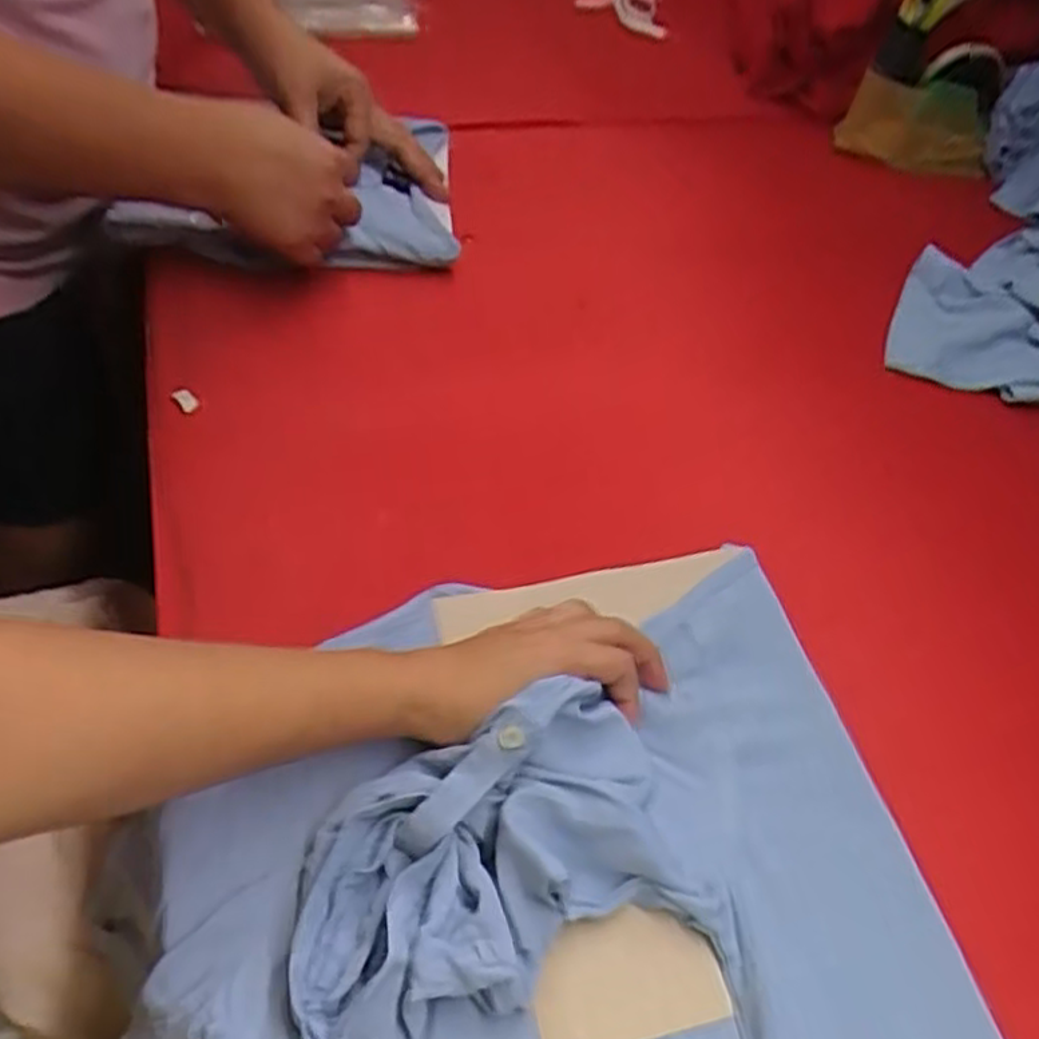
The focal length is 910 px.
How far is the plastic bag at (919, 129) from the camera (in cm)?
87.7
